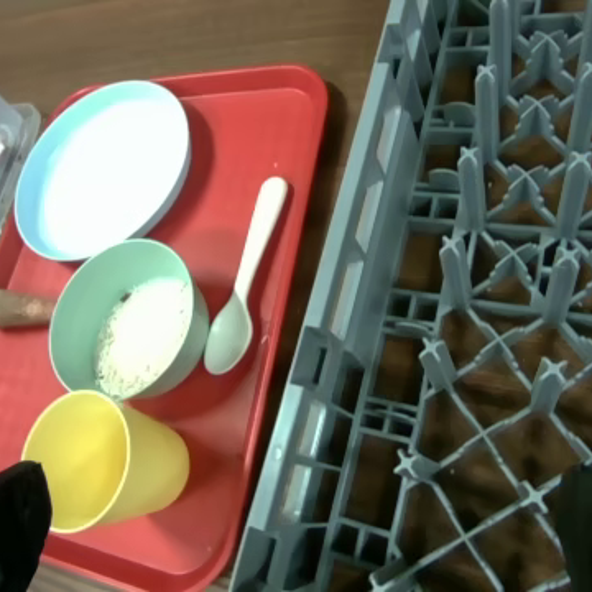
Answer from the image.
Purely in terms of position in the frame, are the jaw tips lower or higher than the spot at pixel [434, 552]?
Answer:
Higher
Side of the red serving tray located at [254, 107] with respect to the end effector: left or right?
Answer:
Left
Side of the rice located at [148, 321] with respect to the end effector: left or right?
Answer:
Left
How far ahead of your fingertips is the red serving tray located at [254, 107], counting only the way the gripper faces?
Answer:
~41.4 centimetres
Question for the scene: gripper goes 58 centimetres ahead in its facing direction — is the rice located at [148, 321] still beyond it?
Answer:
Nope
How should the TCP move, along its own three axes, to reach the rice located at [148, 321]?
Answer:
Left by 11.8 centimetres, then down by 11.5 centimetres, then forward by 28.6 centimetres
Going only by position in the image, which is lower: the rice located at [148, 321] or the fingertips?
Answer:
The fingertips
